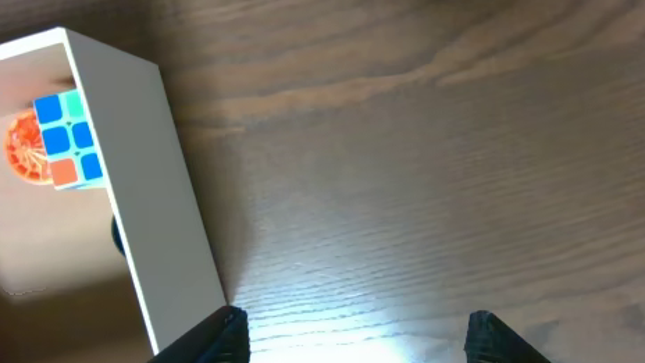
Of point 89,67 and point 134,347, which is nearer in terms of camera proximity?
point 89,67

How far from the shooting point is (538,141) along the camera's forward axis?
0.30 metres

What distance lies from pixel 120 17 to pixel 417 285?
0.935 feet

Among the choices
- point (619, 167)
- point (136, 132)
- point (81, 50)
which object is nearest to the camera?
point (81, 50)

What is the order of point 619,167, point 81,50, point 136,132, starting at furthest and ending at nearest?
point 619,167 → point 136,132 → point 81,50

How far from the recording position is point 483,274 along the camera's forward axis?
0.31 m

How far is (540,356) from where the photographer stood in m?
0.07

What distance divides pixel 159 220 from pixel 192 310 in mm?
58

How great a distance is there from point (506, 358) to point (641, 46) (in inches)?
12.29

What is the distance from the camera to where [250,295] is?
13.04 inches

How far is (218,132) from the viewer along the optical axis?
1.071ft

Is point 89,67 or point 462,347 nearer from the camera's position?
point 89,67

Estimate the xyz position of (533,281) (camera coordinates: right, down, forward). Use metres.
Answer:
(0.149, 0.071, 0.308)

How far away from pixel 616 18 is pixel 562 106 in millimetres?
69

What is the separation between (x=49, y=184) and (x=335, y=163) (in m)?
0.21

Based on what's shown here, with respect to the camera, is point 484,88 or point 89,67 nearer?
point 89,67

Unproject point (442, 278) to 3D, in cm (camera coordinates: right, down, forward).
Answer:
(8.6, 6.9, 31.5)

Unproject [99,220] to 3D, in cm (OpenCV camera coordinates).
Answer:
(-16.0, 2.8, 33.7)

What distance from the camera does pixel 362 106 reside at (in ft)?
1.03

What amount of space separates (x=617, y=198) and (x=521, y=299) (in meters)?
0.10

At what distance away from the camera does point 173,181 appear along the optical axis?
0.983ft

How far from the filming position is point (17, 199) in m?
0.34

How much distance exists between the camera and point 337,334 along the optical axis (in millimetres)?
326
